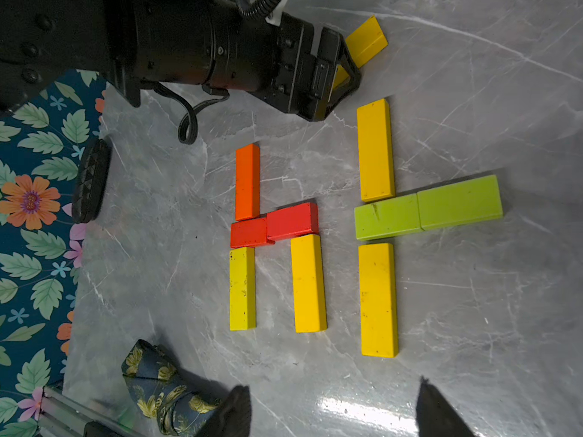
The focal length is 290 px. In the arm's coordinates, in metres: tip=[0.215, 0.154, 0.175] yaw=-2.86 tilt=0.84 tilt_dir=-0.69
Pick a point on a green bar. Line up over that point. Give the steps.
Green bar: pixel (390, 217)
Spot straight below the gripper: (434, 341)
Gap right in the picture ≈ -0.027 m
Gap up in the picture ≈ 0.097 m
Picture right, in the arm's axes = (cos(yaw), sin(yaw)) = (cos(-2.86), sin(-2.86)) = (-0.961, -0.278)
Picture up, in the arm's axes = (-sin(yaw), cos(yaw)) = (0.278, -0.961)
Move = gap right × picture right + gap up × picture up = -0.027 × (-0.961, -0.278) + 0.097 × (0.278, -0.961) = (0.053, -0.086) m
Goal = tip + move = (0.215, 0.154) + (0.053, -0.086) = (0.268, 0.068) m
Length of the move = √(0.053² + (-0.086)²) = 0.101 m
Lined up before moving (within 0.02 m)? 0.101 ≥ 0.02, so no
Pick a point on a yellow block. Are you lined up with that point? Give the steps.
Yellow block: pixel (307, 262)
Spot straight below the gripper: (434, 341)
Gap right in the picture ≈ -0.114 m
Gap up in the picture ≈ 0.065 m
Picture right, in the arm's axes = (cos(yaw), sin(yaw)) = (cos(-2.86), sin(-2.86)) = (-0.961, -0.278)
Picture up, in the arm's axes = (-sin(yaw), cos(yaw)) = (0.278, -0.961)
Move = gap right × picture right + gap up × picture up = -0.114 × (-0.961, -0.278) + 0.065 × (0.278, -0.961) = (0.128, -0.031) m
Goal = tip + move = (0.215, 0.154) + (0.128, -0.031) = (0.343, 0.123) m
Length of the move = √(0.128² + (-0.031)²) = 0.132 m
Lined up (within 0.02 m)? 0.132 ≥ 0.02, so no
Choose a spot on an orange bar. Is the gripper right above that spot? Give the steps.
Orange bar: pixel (247, 156)
Spot straight below the gripper: (434, 341)
Gap right in the picture ≈ -0.206 m
Gap up in the picture ≈ 0.193 m
Picture right, in the arm's axes = (cos(yaw), sin(yaw)) = (cos(-2.86), sin(-2.86)) = (-0.961, -0.278)
Picture up, in the arm's axes = (-sin(yaw), cos(yaw)) = (0.278, -0.961)
Move = gap right × picture right + gap up × picture up = -0.206 × (-0.961, -0.278) + 0.193 × (0.278, -0.961) = (0.252, -0.128) m
Goal = tip + move = (0.215, 0.154) + (0.252, -0.128) = (0.467, 0.026) m
Length of the move = √(0.252² + (-0.128)²) = 0.283 m
Lined up (within 0.02 m)? 0.283 ≥ 0.02, so no
